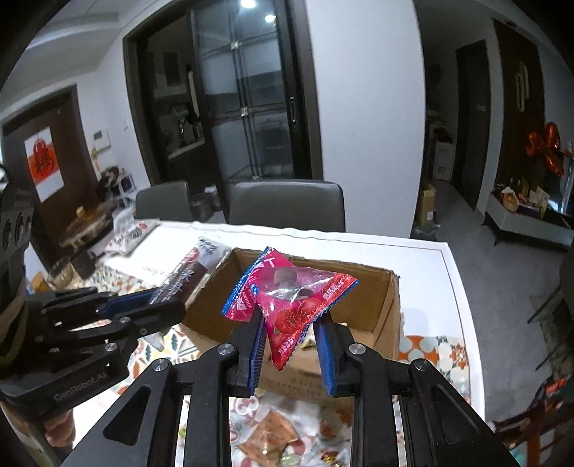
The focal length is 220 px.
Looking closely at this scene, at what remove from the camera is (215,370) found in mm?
63

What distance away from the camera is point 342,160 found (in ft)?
3.852

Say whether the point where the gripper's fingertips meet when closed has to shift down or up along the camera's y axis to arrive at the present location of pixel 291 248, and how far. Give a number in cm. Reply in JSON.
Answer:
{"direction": "up", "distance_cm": 3.3}

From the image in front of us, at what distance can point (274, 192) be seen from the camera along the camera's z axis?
0.659m

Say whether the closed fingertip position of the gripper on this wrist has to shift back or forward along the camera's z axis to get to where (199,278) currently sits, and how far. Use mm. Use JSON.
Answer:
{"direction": "forward", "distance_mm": 28}

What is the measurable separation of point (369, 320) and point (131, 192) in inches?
90.89

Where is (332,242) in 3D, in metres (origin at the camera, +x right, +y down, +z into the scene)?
(0.106, -0.012, 0.558)

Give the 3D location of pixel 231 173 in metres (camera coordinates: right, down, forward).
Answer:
(-0.448, -0.562, 1.572)

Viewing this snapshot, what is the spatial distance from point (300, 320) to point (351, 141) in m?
1.215

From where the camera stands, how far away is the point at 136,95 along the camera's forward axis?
1.198m

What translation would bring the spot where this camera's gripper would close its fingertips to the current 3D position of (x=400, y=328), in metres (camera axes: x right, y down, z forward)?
(0.106, 0.042, 0.057)

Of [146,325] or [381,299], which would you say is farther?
[381,299]

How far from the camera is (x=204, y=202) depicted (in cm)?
221.2

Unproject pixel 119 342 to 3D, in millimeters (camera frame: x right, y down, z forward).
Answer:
(-86, 47, 78)

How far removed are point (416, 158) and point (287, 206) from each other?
0.891 m

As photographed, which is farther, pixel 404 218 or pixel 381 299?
pixel 404 218

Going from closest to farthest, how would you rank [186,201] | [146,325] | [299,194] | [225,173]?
[146,325], [299,194], [186,201], [225,173]

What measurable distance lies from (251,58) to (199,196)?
1.621m

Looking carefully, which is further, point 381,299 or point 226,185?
point 226,185

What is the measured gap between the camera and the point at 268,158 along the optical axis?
1.411m

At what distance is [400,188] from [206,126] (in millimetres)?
1387

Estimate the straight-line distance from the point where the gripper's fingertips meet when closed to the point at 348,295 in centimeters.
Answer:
18.6

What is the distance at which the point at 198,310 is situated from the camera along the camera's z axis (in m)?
0.251

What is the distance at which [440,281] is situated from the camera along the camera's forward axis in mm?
401

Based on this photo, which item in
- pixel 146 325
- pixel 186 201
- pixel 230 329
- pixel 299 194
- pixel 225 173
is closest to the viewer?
pixel 146 325

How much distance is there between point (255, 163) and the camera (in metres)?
1.469

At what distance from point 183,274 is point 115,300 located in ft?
0.190
